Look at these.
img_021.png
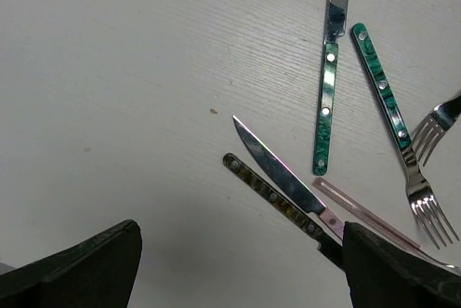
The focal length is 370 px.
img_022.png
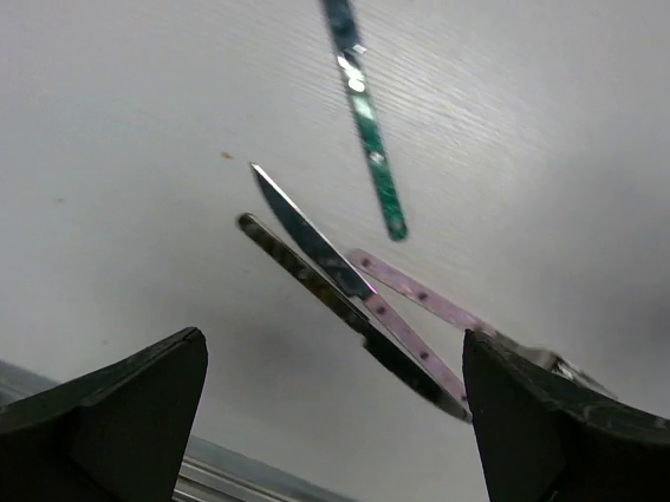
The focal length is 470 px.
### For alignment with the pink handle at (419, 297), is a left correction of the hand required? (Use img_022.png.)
No

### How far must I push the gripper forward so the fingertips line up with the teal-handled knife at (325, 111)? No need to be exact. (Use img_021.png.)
7 inches

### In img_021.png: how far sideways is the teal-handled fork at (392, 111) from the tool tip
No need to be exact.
Right: 5 inches

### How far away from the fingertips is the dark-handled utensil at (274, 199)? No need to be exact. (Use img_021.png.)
7 inches

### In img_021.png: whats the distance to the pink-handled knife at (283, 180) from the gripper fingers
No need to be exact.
8 inches

